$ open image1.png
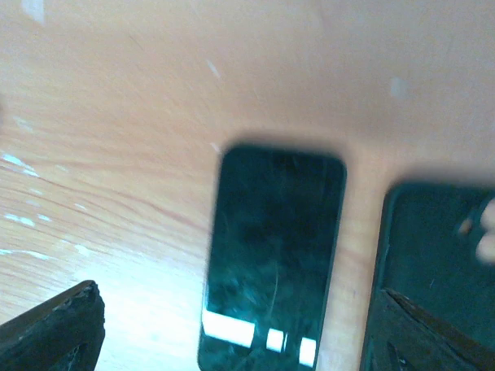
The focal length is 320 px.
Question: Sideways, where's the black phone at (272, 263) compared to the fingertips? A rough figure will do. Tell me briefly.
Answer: Maybe 20 mm right.

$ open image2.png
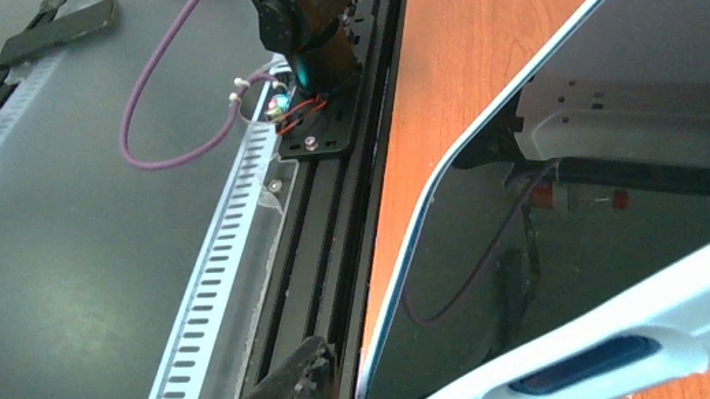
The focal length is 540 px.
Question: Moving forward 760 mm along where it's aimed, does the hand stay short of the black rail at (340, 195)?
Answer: No.

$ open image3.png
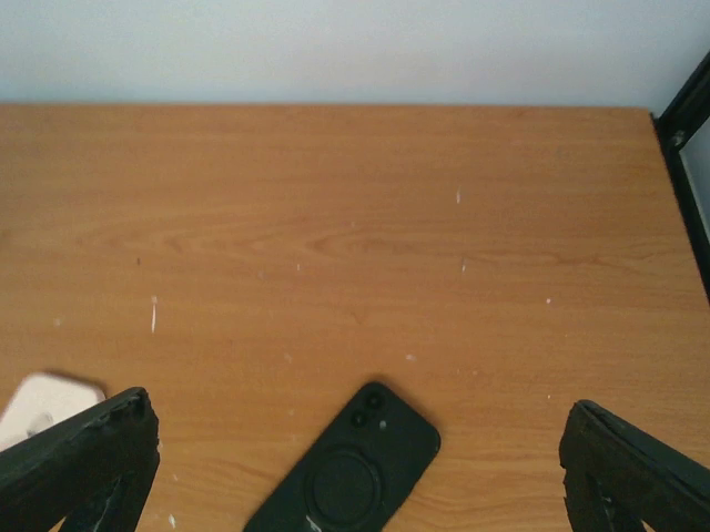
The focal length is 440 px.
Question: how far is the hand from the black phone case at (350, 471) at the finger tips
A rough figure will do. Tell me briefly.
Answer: Roughly 250 mm.

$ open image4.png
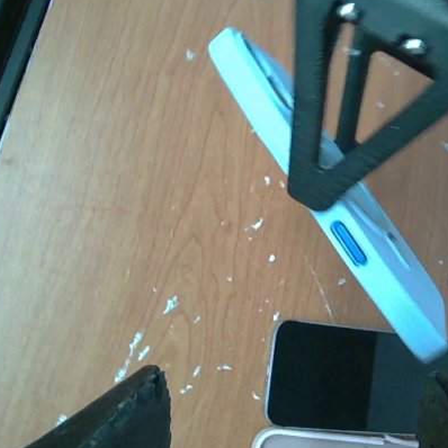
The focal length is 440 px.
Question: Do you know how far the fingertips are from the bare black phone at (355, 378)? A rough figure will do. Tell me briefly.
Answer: Close to 229 mm.

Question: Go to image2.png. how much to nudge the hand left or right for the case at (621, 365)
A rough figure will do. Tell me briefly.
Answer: Close to 19 mm right.

